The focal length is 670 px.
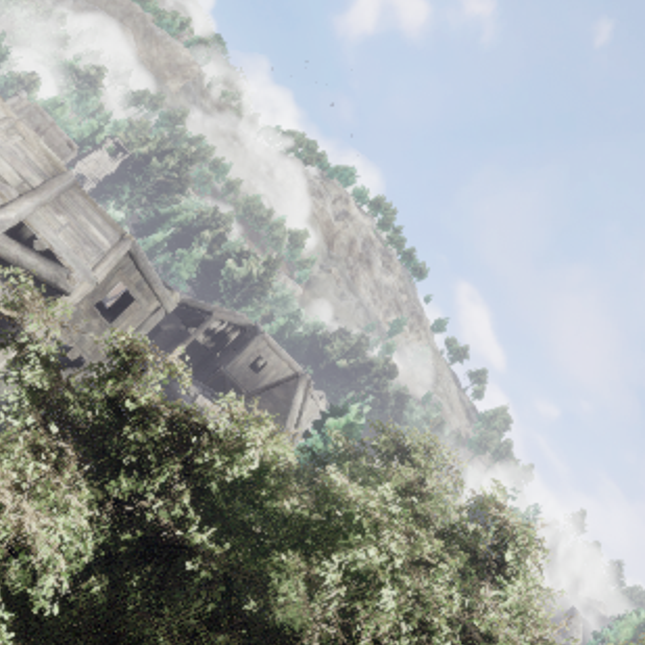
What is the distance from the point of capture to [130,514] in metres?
11.0

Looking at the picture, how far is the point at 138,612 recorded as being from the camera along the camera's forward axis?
30.7 ft

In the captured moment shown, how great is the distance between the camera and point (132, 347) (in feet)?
34.3

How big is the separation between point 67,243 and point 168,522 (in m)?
9.60

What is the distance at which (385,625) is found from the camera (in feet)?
28.5

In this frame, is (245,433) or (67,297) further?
(67,297)

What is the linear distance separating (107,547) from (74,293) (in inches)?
360

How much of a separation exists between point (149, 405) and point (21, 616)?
3.06 m

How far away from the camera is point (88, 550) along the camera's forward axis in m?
9.59

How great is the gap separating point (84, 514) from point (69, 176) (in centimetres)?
1217

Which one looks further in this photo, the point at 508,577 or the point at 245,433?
the point at 508,577

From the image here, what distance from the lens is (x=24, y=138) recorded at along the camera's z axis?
1888cm

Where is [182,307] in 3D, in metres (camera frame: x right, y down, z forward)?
(-9.42, -1.53, 47.72)

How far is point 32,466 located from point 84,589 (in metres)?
1.69

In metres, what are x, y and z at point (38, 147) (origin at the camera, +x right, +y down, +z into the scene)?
(-7.96, -5.10, 19.09)

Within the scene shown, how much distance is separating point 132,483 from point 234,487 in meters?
1.48

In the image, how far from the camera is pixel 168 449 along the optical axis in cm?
1050

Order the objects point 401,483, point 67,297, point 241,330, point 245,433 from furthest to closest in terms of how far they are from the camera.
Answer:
point 241,330
point 67,297
point 401,483
point 245,433

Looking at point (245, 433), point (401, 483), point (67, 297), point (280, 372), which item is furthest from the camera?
point (280, 372)

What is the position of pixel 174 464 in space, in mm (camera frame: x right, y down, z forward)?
(-2019, 1830, 10227)

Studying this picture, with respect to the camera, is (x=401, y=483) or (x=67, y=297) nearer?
(x=401, y=483)

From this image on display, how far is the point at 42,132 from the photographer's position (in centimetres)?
4726

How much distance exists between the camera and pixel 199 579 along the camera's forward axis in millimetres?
9437
